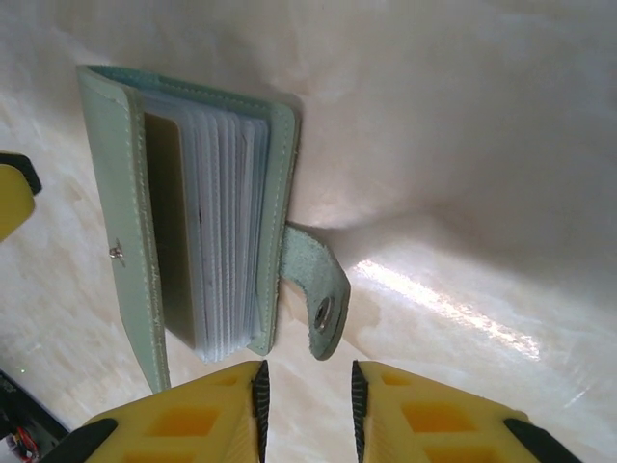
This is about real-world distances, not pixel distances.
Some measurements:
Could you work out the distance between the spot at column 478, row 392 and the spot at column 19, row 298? 31.8 centimetres
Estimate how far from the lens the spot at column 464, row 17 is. 8.7 centimetres
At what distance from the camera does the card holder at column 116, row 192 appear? 10.6 centimetres
